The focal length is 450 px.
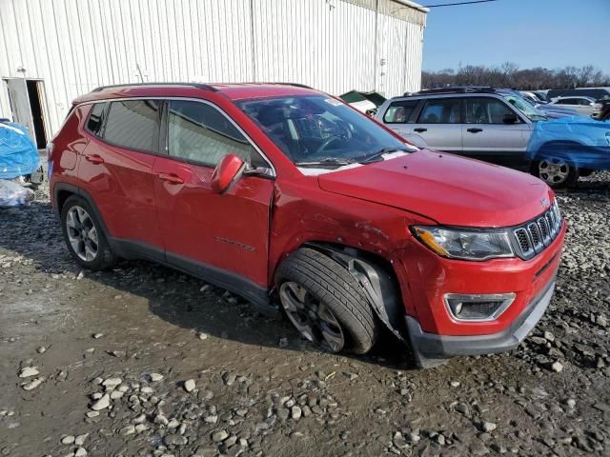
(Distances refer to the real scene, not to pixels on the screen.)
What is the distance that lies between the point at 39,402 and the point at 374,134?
289 cm

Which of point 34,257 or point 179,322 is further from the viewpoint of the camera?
point 34,257

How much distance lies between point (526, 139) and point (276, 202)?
639 cm

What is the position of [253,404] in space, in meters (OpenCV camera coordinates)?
(-0.29, 0.98, 2.54)

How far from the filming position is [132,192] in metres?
3.71

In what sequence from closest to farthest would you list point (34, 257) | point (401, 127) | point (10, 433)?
point (10, 433), point (34, 257), point (401, 127)

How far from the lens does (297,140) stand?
3123 mm

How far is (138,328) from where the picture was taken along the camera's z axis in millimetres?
3391

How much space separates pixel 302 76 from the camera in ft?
60.5

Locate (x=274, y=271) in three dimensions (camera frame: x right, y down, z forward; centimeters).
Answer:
(-19, 28, 293)

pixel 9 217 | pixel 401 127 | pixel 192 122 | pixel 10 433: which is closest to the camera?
pixel 10 433

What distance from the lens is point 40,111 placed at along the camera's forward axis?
38.0 ft

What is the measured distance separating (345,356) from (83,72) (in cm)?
1168

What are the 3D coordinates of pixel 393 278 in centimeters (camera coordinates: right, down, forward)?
(49, 28, 251)

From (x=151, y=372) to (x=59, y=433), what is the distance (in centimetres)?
60

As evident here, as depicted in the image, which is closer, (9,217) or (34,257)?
(34,257)

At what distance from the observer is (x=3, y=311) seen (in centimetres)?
375

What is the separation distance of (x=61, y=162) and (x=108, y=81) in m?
9.01

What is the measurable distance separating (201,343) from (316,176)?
1.42 meters

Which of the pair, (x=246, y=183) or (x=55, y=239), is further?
(x=55, y=239)

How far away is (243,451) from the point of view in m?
2.21

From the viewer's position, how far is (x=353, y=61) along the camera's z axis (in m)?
21.3

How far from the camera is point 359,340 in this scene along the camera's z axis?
8.63ft
